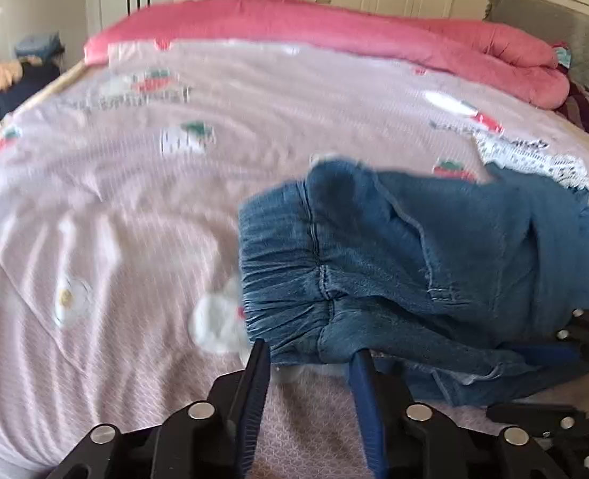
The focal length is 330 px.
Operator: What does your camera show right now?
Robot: A pair of blue denim trousers lies crumpled on a bed with a pale pink patterned cover, with black gripper fingers in the foreground.
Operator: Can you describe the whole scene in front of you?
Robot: A bed with a pale pink, printed cover fills most of the view, and a rumpled blue denim garment lies on it towards the right. A brighter pink, bunched-up piece of fabric stretches along the far side of the bed. Black gripper parts with round metal fasteners reach in from the bottom and right edges.
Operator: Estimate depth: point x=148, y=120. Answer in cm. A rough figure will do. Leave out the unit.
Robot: 37
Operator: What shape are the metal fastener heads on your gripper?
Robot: Round
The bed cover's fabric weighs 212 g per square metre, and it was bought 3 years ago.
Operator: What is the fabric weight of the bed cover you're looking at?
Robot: 212 g per square metre
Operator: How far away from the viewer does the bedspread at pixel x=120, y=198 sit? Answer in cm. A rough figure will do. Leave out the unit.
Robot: 26
